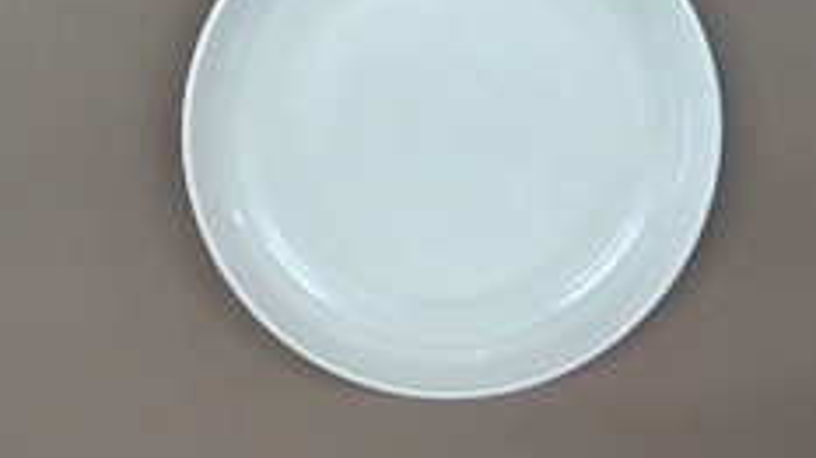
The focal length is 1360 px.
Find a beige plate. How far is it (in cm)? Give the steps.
Pixel: (457, 134)
Edges: (180, 132), (723, 132)
Size in the image = 723 - 180 = 543 px
Actual size ~ 20.1 cm
Distance from the camera = focal length * actual size / size in the image = 1360 * 20.1 / 543 = 50.3 cm
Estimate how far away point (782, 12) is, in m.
0.507
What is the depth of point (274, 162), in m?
0.523
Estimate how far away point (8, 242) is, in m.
0.543
